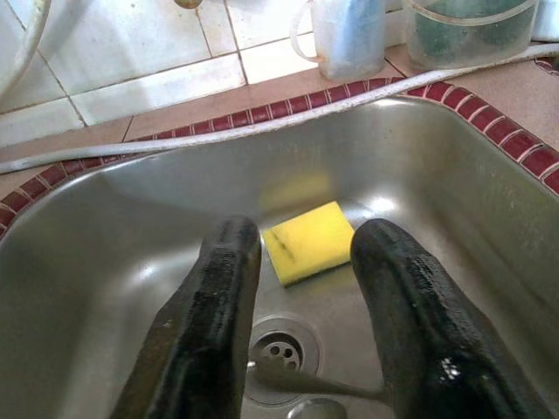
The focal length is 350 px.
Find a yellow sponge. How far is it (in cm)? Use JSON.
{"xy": [307, 244], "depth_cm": 37.8}
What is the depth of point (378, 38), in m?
0.319
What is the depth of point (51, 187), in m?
0.331
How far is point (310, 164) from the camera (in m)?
0.370
